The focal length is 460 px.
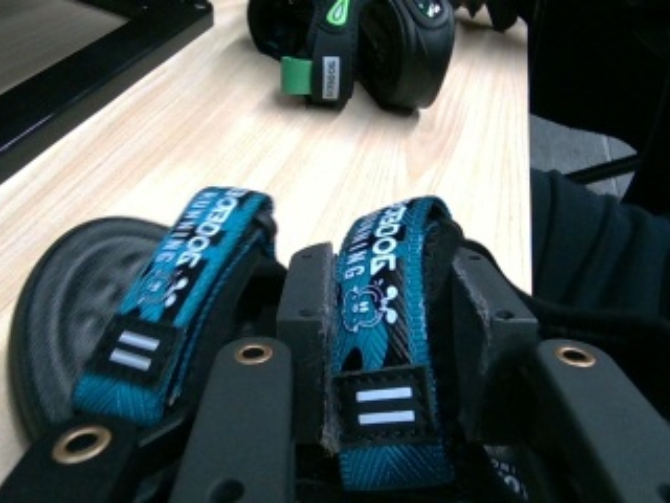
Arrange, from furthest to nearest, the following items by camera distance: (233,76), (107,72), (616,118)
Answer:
(616,118) → (233,76) → (107,72)

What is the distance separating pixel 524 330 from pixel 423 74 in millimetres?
219

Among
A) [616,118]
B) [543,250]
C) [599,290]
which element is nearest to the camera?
[599,290]

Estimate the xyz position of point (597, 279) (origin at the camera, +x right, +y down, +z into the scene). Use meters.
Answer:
(0.188, 0.020, 0.320)

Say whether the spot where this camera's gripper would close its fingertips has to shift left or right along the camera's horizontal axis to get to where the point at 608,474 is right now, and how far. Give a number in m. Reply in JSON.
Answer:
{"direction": "right", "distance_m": 0.017}

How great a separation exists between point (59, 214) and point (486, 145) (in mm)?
244

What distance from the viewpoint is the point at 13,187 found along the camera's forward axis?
0.634ft

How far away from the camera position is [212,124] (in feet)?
0.820

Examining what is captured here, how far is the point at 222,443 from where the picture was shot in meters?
0.054

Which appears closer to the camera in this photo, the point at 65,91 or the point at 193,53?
the point at 65,91

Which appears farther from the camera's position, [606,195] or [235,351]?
[606,195]

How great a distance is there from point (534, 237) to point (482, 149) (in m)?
0.098

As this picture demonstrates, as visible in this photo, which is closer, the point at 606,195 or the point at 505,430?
the point at 505,430

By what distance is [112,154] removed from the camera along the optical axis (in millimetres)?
219

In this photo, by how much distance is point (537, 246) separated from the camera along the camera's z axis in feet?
1.121

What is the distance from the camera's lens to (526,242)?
0.782ft

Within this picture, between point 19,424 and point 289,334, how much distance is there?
111mm

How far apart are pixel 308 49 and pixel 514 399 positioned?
230 mm

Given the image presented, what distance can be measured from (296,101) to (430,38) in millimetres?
87

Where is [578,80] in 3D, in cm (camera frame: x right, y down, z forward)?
(72.5, -50.7, 132.5)

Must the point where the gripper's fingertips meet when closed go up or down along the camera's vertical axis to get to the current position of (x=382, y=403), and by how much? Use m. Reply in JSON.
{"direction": "down", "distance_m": 0.019}

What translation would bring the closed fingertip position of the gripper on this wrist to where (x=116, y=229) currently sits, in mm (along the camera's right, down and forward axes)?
(-90, -15, 50)

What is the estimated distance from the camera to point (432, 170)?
264mm

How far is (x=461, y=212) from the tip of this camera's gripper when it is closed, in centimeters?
14.5

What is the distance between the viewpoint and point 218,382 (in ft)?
0.212

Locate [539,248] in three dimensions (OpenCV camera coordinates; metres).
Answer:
(0.155, -0.002, 0.341)

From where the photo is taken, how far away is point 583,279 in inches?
12.65
